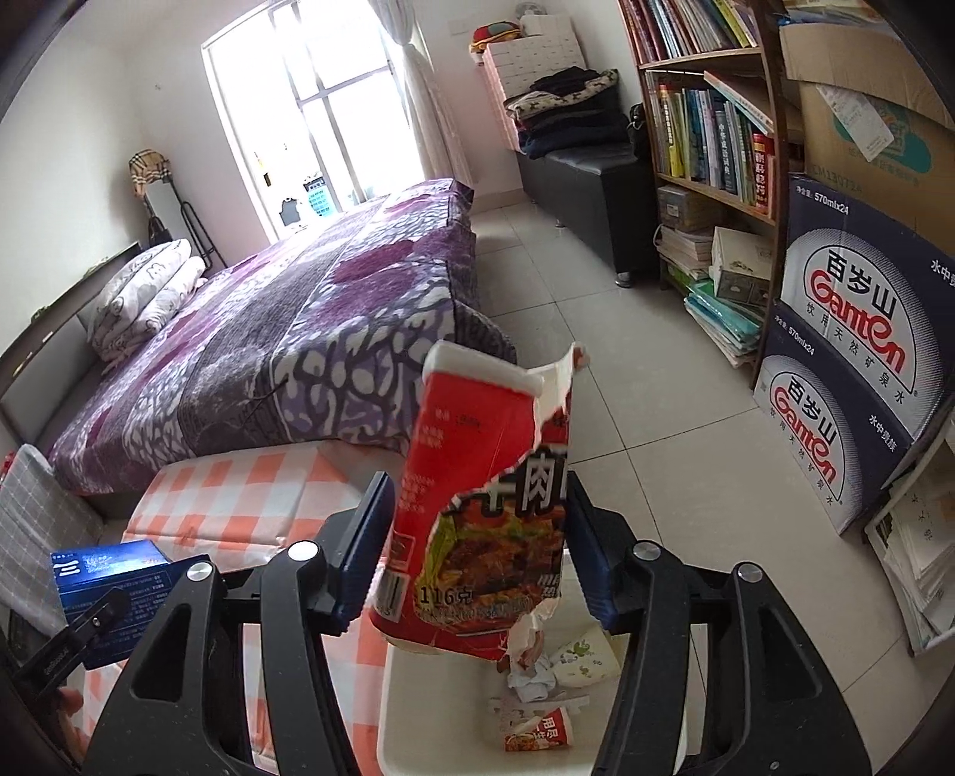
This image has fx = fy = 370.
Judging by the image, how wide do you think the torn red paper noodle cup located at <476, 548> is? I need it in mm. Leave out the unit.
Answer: 46
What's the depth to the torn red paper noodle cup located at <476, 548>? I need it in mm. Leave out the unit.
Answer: 87
